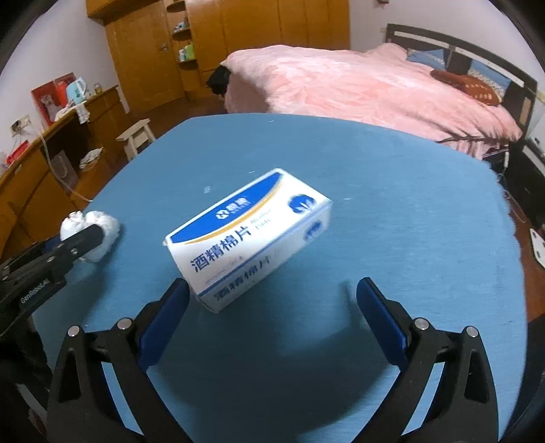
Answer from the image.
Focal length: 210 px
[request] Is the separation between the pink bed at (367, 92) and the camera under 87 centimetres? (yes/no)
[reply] Yes
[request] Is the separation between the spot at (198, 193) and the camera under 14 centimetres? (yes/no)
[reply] No
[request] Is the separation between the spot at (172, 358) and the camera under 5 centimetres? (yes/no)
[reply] No
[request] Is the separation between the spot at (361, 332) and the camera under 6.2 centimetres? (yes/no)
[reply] No
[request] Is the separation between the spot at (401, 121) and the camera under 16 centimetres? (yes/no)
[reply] No
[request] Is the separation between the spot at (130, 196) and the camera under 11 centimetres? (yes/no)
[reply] No
